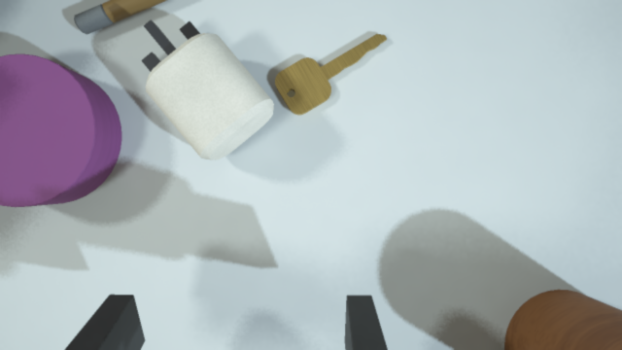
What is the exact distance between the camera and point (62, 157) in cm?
15.4

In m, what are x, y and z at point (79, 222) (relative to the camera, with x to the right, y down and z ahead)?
(-0.109, 0.022, 0.176)

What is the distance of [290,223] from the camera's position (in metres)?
0.176

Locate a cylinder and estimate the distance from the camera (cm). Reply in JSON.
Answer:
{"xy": [53, 133], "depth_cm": 15.4}

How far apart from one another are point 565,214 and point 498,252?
36 mm

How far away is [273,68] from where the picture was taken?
0.177 m

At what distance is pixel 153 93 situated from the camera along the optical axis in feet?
0.486

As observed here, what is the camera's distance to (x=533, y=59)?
0.582 ft

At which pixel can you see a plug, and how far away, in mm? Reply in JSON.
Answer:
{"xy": [205, 91], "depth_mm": 144}

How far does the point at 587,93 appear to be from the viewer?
17.7 cm

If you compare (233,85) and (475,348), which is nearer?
(233,85)

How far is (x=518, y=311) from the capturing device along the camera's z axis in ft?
0.571

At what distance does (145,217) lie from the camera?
0.576ft

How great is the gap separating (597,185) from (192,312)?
20.0cm

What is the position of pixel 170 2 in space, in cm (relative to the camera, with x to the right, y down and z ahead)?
(-6.6, -8.2, 17.7)

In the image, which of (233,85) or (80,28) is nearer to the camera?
(233,85)

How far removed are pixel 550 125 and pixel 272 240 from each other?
14.2cm

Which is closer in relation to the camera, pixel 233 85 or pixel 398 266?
pixel 233 85

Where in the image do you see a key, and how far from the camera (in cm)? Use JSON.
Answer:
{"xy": [316, 77], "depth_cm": 17.3}

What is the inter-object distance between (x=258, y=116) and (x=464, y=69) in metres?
0.101
